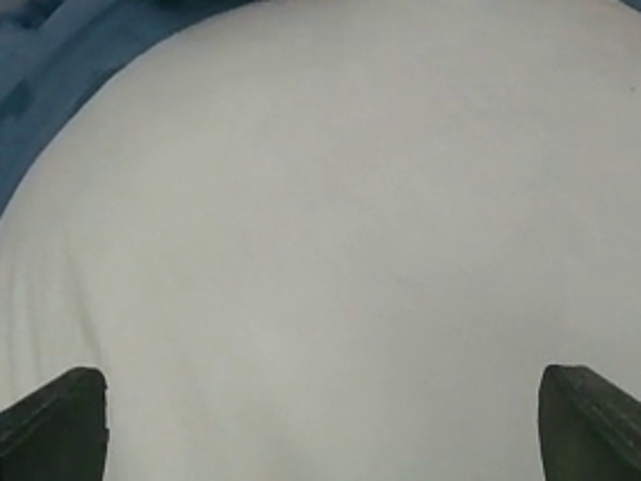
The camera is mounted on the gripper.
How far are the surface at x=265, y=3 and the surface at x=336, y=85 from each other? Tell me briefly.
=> Looks like 3.0 inches.
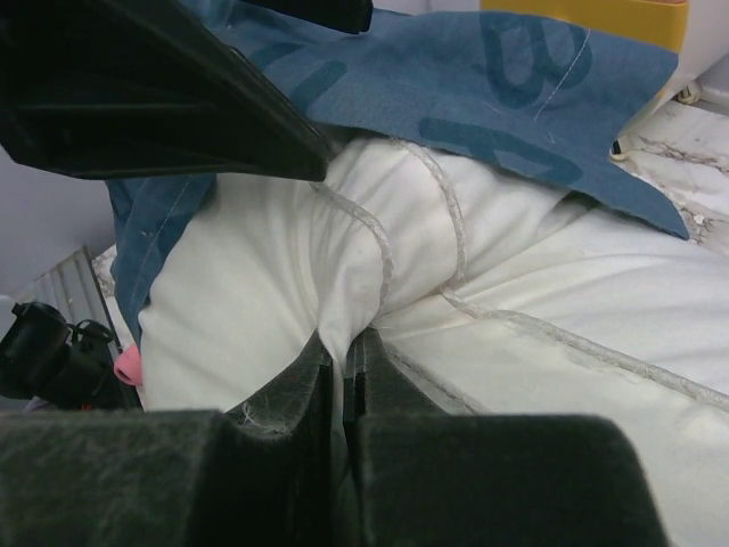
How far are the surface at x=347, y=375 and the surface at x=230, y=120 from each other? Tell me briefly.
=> Looks like 2.9 inches.
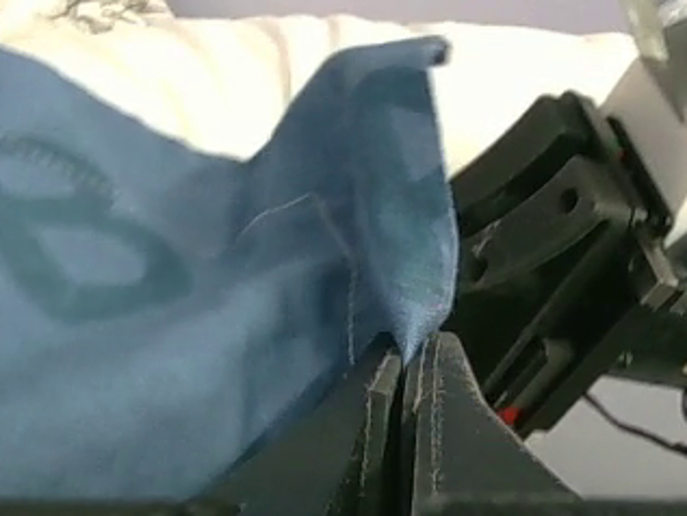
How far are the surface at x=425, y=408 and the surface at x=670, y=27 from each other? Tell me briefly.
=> Looks like 5.6 inches.
